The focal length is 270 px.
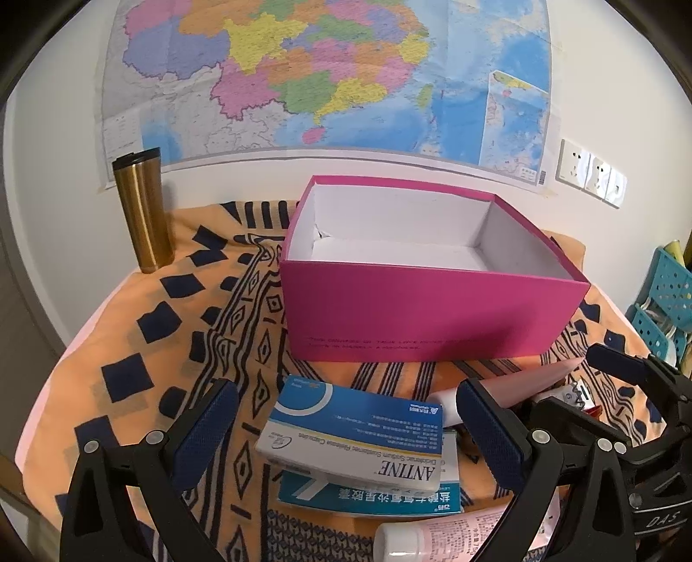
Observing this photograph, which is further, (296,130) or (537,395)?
(296,130)

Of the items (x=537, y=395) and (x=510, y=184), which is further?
(x=510, y=184)

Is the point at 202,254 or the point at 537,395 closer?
the point at 537,395

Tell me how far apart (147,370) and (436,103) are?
518mm

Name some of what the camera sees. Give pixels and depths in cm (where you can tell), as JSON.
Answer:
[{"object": "orange cloth", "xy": [143, 346], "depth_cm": 22.9}, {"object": "blue perforated rack", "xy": [666, 303]}, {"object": "gold tumbler", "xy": [145, 212], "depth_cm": 29.8}, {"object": "pink printed tube", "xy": [454, 532]}, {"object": "long pink tube", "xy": [519, 385], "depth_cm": 17.4}, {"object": "empty magenta box", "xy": [433, 316], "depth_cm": 20.3}]

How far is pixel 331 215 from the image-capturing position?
39.0 centimetres

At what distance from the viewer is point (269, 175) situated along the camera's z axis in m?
0.40

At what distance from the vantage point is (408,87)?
0.980 ft

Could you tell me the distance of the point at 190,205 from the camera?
425mm

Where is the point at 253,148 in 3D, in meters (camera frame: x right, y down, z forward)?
(-0.155, -0.258, 0.366)

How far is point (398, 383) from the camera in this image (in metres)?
0.23

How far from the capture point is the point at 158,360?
21.9 centimetres

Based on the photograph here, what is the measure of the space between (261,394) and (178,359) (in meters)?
0.10

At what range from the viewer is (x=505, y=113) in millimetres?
300

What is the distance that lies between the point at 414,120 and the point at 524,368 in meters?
0.38

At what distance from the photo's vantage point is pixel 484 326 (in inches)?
8.37

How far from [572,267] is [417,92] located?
329mm

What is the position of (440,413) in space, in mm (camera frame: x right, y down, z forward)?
(61, 71, 155)
